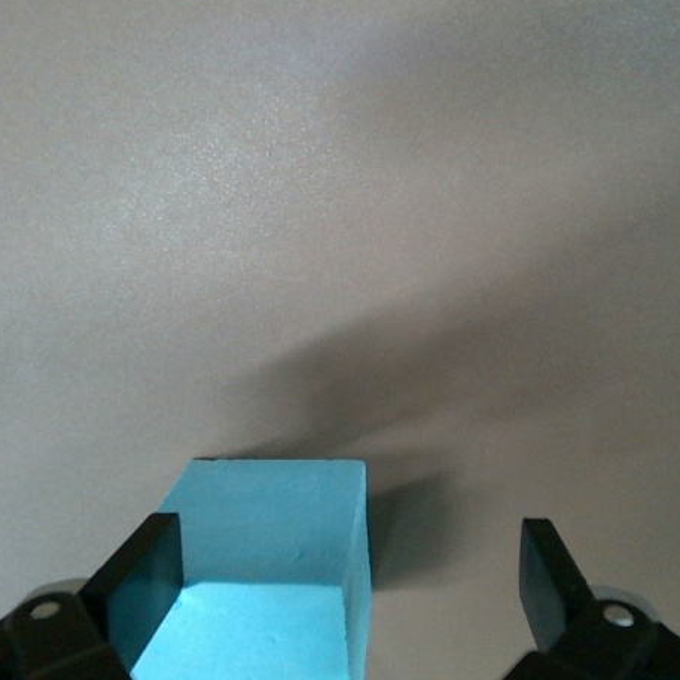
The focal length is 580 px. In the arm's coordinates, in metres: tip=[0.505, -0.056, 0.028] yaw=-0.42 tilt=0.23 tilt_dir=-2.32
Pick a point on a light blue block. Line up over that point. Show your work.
Light blue block: at (273, 604)
Where the gripper would land: (352, 547)
Error right in the image: about -0.018 m
Error up in the image: about -0.003 m
Image right, in the arm's axes = (cos(yaw), sin(yaw)) = (cos(-0.42), sin(-0.42)) = (0.913, -0.408)
Image up, in the arm's axes = (-sin(yaw), cos(yaw)) = (0.408, 0.913)
Move = error right * image right + error up * image up = -0.018 * (0.913, -0.408) + (-0.003) * (0.408, 0.913) = (-0.018, 0.005) m
Target = tip + move = (0.505, -0.056) + (-0.018, 0.005) = (0.487, -0.051) m
Distance to move = sqrt((-0.018)^2 + 0.005^2) = 0.019 m
Lined up already (within 0.02 m)? 0.019 < 0.02, so yes
